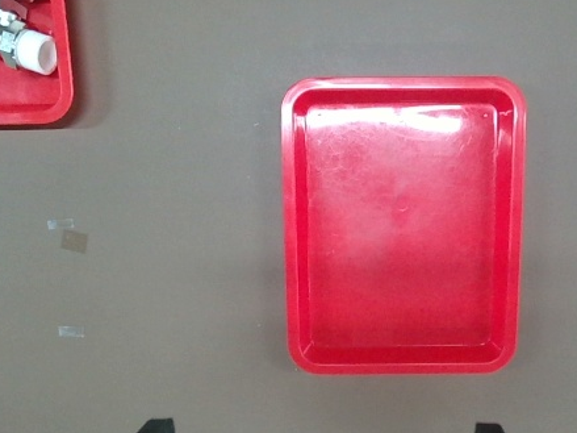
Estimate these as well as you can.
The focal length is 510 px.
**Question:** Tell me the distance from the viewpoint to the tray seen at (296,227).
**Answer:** 0.567 m

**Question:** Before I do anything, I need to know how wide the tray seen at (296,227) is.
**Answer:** 0.267 m

